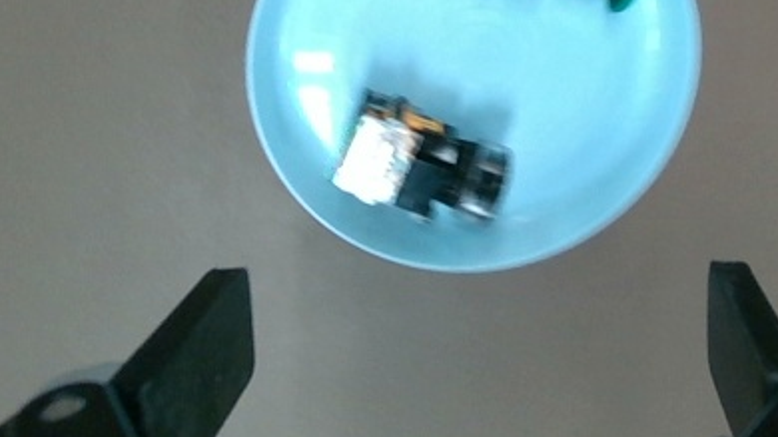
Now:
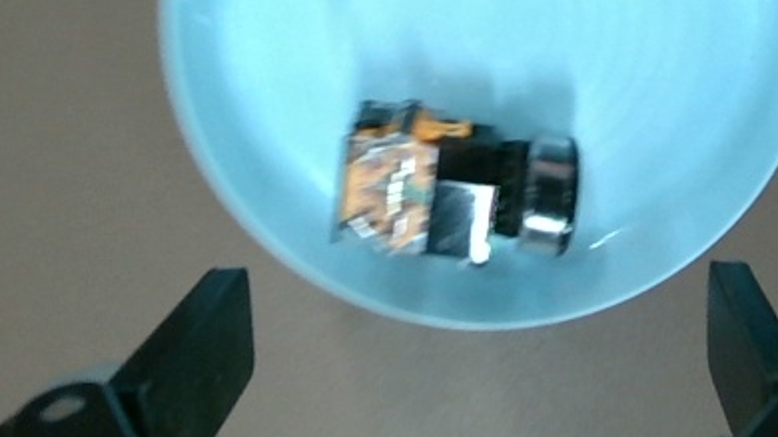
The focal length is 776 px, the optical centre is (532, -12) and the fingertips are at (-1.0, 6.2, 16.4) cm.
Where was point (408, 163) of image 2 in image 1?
[398, 142]
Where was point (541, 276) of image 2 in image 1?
[457, 237]
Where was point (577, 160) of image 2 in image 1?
[507, 164]
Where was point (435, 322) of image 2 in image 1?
[377, 253]
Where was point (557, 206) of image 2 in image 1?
[486, 192]
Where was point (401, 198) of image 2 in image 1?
[386, 164]
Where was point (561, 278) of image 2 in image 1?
[469, 241]
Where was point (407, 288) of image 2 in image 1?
[365, 226]
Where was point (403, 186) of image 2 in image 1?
[390, 157]
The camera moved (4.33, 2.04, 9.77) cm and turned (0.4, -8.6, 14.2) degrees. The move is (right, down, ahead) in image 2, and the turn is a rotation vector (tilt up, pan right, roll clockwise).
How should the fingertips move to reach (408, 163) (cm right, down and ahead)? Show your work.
Same point in image 1: (398, 142)
Lens distortion: small
Without the rotation = (398, 142) rotated by (-0.4, 8.6, -14.2) degrees = (556, 160)
Disparity in x = 556 - 408 = 148 px
Pixels from centre = 556 - 532 = 24 px
Depth = (focal length · move right - pixels from centre · move ahead) / disparity = (776 · 4.33 - 24 · 9.77) / 148 = (3360.08 - 234.48) / 148 = 3125.6 / 148 = 21.1 cm
Right of the camera = (x - centre x) · depth / focal length = (408 - 532) · 21.1 / 776 = -3.4 cm
Down from the camera = (y - centre y) · depth / focal length = (163 - (-12)) · 21.1 / 776 = 4.8 cm
Offset = (right, down, depth) - fingertips = (-3.4, 4.8, 21.1) - (-1.0, 6.2, 16.4) = (-2.4, -1.4, 4.7) cm
Between the fingers? no
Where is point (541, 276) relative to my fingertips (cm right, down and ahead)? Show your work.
Same point in image 1: (457, 237)
Lens distortion: small
Without the rotation = (457, 237) rotated by (-0.4, 8.6, -14.2) degrees = (637, 240)
Disparity in x = 637 - 541 = 96 px
Pixels from centre = 637 - 532 = 105 px
Depth = (focal length · move right - pixels from centre · move ahead) / disparity = (776 · 4.33 - 105 · 9.77) / 96 = (3360.08 - 1025.85) / 96 = 2334.23 / 96 = 24.3 cm
Right of the camera = (x - centre x) · depth / focal length = (541 - 532) · 24.3 / 776 = 0.3 cm
Down from the camera = (y - centre y) · depth / focal length = (276 - (-12)) · 24.3 / 776 = 9.0 cm
Offset = (right, down, depth) - fingertips = (0.3, 9.0, 24.3) - (-1.0, 6.2, 16.4) = (1.3, 2.8, 7.9) cm
Between the fingers? no
